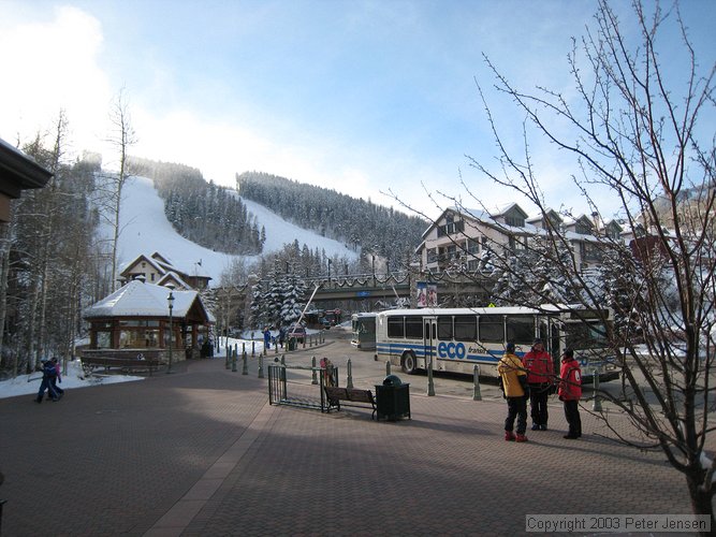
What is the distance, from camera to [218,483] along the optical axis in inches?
274

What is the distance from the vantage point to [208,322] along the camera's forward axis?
1558 inches

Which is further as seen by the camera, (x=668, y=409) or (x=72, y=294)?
(x=72, y=294)

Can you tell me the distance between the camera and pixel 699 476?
3098mm

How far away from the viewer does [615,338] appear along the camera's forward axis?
323 centimetres

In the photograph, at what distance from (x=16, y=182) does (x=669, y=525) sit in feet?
25.2

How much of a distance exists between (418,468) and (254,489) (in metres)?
2.36

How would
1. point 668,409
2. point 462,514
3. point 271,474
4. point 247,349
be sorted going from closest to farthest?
point 668,409 < point 462,514 < point 271,474 < point 247,349

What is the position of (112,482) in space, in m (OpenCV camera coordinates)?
(-3.44, 2.99, 7.14)

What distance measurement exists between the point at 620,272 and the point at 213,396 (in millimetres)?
15441

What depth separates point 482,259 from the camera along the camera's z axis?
355 centimetres

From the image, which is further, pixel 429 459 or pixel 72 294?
pixel 72 294

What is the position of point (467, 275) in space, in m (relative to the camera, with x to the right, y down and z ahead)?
(0.74, 0.05, 3.43)

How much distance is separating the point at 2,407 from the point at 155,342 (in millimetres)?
17463

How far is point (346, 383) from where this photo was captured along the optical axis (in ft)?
65.7

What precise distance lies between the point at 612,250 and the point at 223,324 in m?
71.2

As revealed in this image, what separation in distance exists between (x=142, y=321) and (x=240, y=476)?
91.0 ft

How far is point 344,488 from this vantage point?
659 cm

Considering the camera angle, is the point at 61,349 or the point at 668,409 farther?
the point at 61,349

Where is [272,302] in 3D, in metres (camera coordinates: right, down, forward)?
(-11.86, 4.67, 70.50)

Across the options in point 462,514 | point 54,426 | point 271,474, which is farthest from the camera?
point 54,426

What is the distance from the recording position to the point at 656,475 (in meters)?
6.73

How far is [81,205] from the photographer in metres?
40.1
